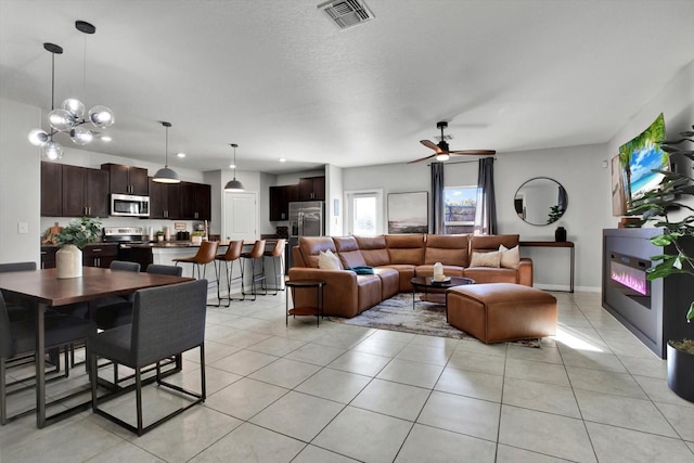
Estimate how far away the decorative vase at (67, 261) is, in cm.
257.2
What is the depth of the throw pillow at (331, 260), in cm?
479.9
